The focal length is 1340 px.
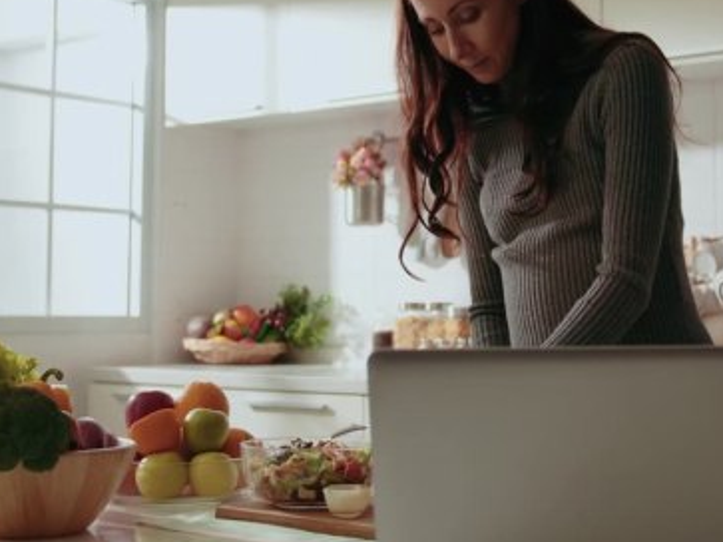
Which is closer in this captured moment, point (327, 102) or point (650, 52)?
point (650, 52)

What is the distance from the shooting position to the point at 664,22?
3.20m

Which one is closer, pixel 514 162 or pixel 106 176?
pixel 514 162

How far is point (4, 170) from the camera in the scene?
13.7 ft

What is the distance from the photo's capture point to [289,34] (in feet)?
13.5

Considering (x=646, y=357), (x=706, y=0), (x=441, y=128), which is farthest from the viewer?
(x=706, y=0)

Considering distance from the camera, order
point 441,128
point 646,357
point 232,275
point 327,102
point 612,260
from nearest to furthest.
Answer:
point 646,357
point 612,260
point 441,128
point 327,102
point 232,275

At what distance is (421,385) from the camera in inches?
35.3

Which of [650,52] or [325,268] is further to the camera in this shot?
[325,268]

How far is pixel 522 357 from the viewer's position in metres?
0.88

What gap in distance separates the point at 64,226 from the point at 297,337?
82 cm

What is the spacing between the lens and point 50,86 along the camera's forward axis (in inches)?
169

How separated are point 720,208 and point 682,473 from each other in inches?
109

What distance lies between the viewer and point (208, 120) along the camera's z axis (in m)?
4.39

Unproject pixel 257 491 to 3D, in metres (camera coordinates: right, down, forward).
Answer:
(-0.12, 0.25, 1.57)

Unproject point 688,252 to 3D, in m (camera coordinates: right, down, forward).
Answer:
(0.85, -0.05, 3.43)

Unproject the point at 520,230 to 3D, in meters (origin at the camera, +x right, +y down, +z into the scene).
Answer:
(0.21, -0.05, 1.76)

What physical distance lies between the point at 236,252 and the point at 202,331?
38 centimetres

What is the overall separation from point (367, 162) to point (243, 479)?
2544 mm

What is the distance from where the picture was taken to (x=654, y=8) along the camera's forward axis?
127 inches

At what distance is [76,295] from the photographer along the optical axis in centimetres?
437

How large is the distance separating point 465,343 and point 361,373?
0.30 meters

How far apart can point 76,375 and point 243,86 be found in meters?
1.04
